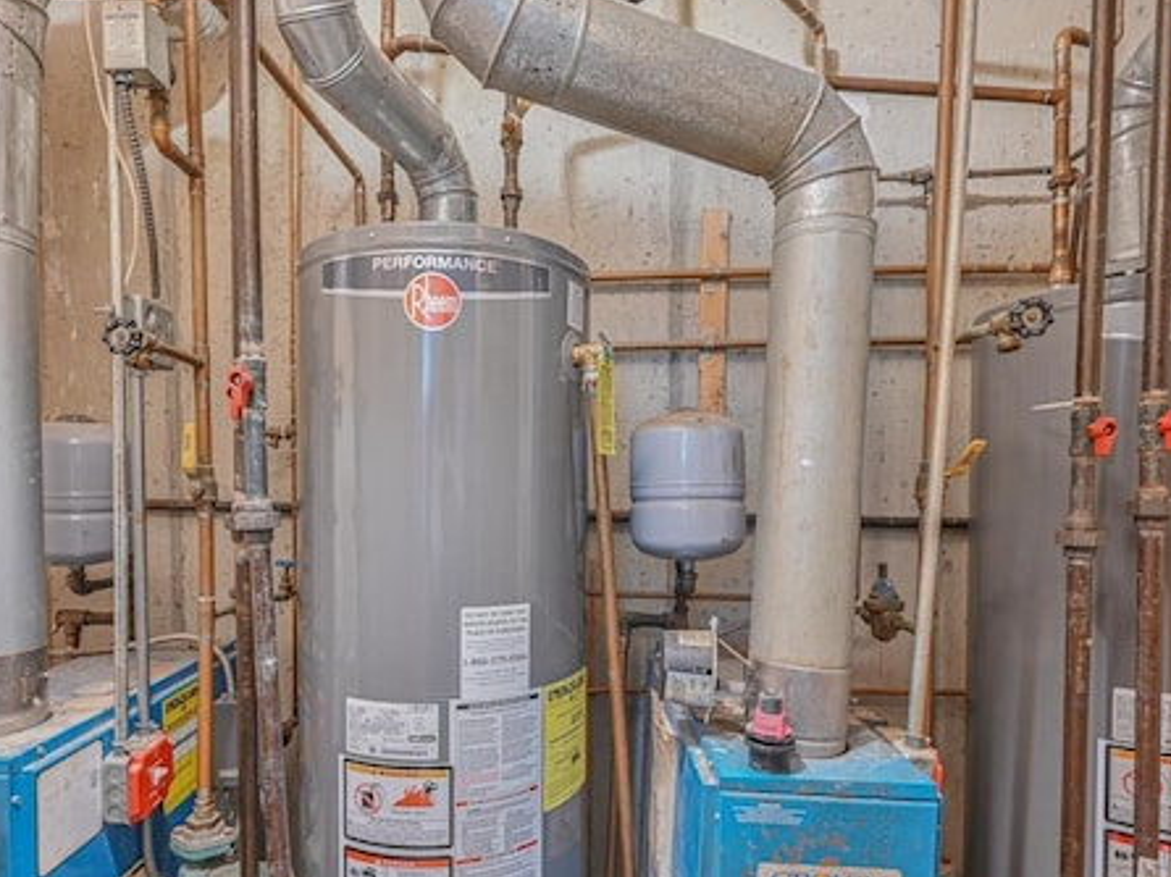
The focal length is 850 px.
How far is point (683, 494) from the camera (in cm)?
133.9
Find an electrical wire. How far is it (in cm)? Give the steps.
Pixel: (140, 185)
Endpoints: (122, 80), (161, 295)
Apparent size = sqrt((161 - 122)**2 + (295 - 80)**2) = 219 px
Real size ~ 35.8 cm
Distance from the camera = focal length * real size / apparent size = 850 * 35.8 / 219 = 138.9 cm
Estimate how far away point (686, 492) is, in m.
1.338
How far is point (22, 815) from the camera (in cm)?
112.1
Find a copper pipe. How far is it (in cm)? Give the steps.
Pixel: (292, 342)
Endpoints: (292, 106), (292, 694)
Apparent size = 694 - 106 = 588 px
Real size ~ 122.3 cm
Distance from the camera = focal length * real size / apparent size = 850 * 122.3 / 588 = 176.8 cm
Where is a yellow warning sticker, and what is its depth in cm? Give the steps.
Pixel: (565, 739)
Endpoints: (557, 807), (578, 670)
Apparent size = sqrt((578 - 557)**2 + (807 - 670)**2) = 139 px
Real size ~ 21.0 cm
Distance from the camera = focal length * real size / apparent size = 850 * 21.0 / 139 = 128.4 cm
